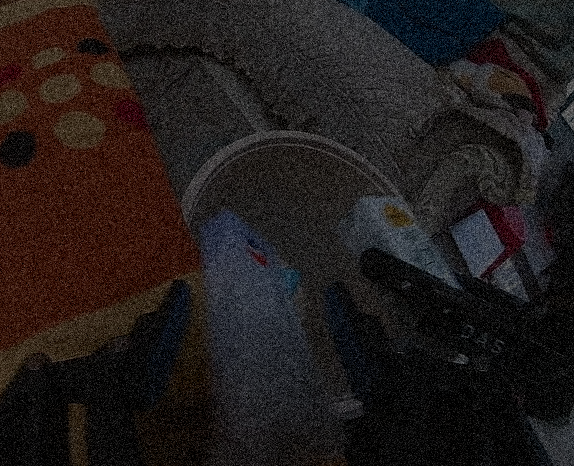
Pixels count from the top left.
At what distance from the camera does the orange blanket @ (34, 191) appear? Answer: 11.0 cm.
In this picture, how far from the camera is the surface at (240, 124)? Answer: 88.6 cm.
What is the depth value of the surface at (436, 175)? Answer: 56.5 cm.
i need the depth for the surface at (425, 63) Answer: 69.5 cm.
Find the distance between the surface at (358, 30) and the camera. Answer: 62.4 cm.
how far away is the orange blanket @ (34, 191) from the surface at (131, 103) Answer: 8.8 cm.
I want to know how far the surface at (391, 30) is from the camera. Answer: 74.9 cm.
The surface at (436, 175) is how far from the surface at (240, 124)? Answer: 60.4 cm.
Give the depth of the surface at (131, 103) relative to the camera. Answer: 16.2 cm.
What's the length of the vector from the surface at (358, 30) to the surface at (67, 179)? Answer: 76.6 cm.
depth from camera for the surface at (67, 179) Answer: 12.1 cm.
